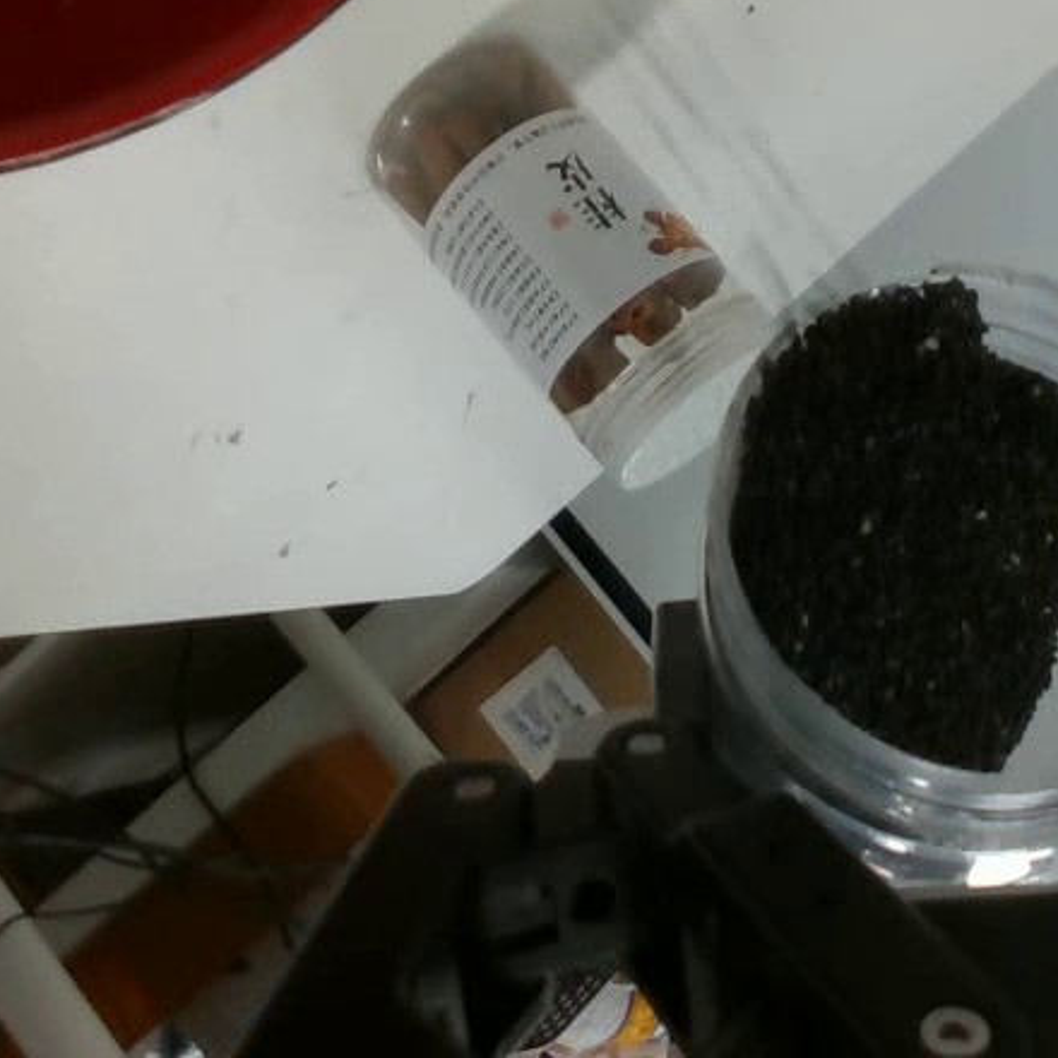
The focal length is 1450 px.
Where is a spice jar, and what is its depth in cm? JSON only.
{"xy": [556, 239], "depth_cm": 38.5}
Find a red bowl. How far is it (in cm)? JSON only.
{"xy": [80, 22], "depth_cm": 23.1}
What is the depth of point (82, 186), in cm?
34.1
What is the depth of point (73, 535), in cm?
47.9
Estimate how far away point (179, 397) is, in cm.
45.2
